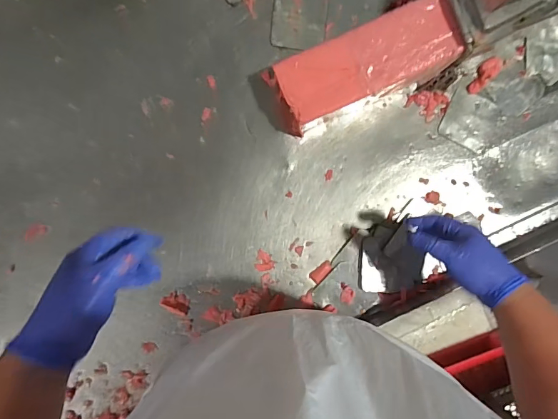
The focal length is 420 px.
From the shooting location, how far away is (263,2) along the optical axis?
67.5 cm

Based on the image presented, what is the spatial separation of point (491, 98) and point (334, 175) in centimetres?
28.7

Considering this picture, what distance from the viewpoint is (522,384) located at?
388mm

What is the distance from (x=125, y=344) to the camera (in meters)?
0.660

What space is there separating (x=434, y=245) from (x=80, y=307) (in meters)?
0.374

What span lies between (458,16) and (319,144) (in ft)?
0.859

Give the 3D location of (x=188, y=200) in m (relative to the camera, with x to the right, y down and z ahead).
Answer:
(-0.134, -0.012, 0.678)

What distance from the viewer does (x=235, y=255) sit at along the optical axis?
665 mm

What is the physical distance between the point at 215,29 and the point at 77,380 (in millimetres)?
564

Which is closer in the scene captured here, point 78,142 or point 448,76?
point 448,76

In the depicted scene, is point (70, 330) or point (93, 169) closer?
point (70, 330)

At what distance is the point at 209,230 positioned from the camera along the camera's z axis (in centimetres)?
67.0

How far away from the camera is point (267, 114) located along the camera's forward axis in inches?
26.51

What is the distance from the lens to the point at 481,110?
2.142 feet

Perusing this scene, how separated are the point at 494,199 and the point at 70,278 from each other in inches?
23.65

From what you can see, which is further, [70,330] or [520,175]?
[520,175]

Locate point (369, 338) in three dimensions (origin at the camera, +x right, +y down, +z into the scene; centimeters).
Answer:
(8.1, 11.4, 35.7)

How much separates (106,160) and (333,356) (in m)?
0.504

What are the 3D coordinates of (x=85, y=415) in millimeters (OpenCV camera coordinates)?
(-282, 308, 655)

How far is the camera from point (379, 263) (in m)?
0.639

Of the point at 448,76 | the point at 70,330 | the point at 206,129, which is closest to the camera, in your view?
the point at 70,330

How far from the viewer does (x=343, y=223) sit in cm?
66.1

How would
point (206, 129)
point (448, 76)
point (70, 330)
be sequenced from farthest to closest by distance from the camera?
point (206, 129) > point (448, 76) > point (70, 330)
